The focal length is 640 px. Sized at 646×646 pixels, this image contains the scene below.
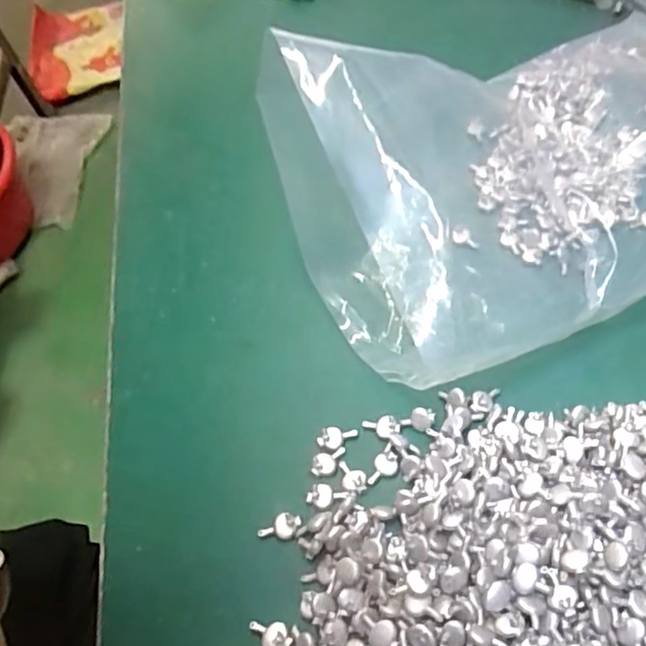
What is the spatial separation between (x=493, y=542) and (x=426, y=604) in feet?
0.115

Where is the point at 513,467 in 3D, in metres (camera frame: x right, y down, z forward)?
(0.079, 0.060, 0.251)

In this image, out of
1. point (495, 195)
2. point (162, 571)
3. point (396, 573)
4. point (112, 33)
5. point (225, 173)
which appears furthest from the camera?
point (112, 33)

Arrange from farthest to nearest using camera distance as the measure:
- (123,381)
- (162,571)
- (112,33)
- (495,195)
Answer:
1. (112,33)
2. (495,195)
3. (123,381)
4. (162,571)

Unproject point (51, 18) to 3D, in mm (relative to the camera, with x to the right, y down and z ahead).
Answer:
(-745, -841, 2081)

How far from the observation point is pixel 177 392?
32.2 cm

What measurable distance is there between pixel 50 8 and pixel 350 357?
2.180 m

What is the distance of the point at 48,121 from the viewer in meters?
1.747

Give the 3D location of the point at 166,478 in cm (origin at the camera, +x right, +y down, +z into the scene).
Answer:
(-6.8, 7.2, 29.4)

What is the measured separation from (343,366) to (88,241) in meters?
1.337

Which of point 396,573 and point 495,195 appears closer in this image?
point 396,573

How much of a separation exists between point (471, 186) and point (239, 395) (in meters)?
0.183

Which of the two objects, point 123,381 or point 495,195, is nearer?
point 123,381

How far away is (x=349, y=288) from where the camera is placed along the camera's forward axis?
342mm

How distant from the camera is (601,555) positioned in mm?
221

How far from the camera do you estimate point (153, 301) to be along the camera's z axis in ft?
1.177

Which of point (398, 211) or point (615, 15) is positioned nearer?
point (398, 211)

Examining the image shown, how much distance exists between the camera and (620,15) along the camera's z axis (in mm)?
447

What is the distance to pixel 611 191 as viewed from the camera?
0.347 meters

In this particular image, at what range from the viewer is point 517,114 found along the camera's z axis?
0.389 meters

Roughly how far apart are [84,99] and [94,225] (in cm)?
41.3

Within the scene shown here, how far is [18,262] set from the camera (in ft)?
4.814

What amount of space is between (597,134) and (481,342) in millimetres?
160
